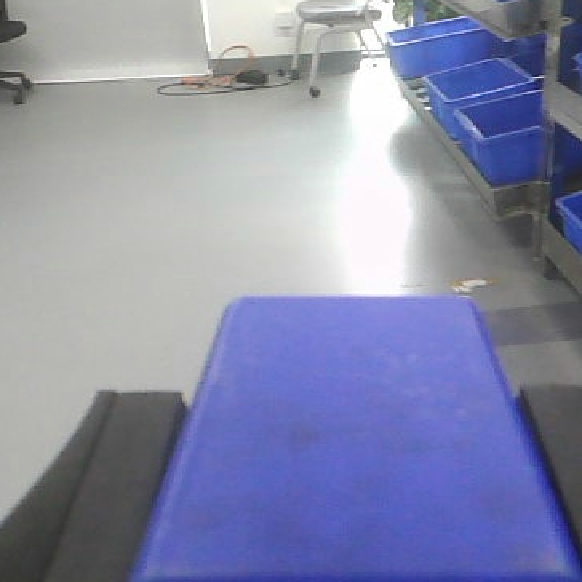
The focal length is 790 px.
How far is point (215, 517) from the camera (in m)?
0.08
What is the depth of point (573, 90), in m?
1.94
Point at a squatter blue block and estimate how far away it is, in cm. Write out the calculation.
Location: (357, 488)
Edge pixels: (170, 466), (544, 466)
Apparent span = 544 - 170 = 374 px
Actual span ≈ 4.2 cm
Distance = focal length × actual span / apparent span = 790 × 4.2 / 374 = 8.9 cm
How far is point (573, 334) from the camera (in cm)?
190.4
